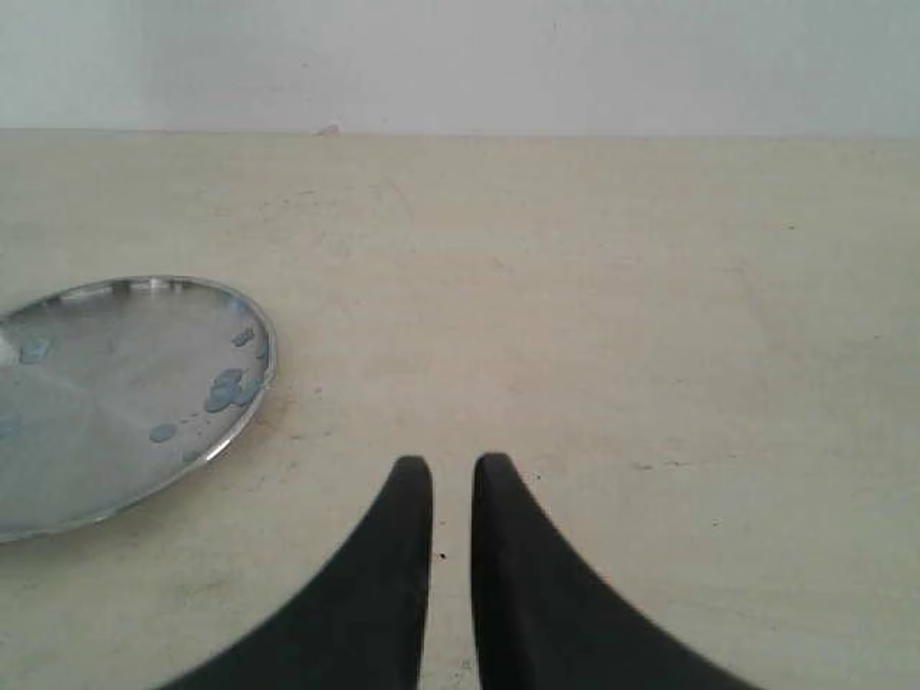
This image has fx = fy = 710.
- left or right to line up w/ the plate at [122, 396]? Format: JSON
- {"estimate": "left"}
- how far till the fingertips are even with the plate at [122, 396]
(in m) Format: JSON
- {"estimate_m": 0.254}
